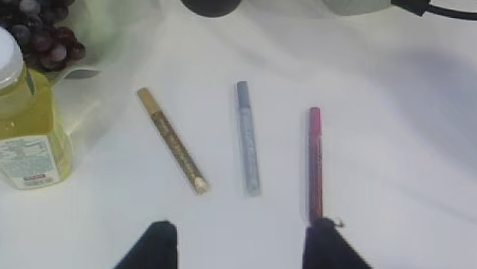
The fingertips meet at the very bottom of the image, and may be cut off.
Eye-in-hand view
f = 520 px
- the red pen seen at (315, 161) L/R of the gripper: right
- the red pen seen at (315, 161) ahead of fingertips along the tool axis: 39 centimetres
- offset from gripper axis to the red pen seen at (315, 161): right: 8 centimetres; down: 16 centimetres
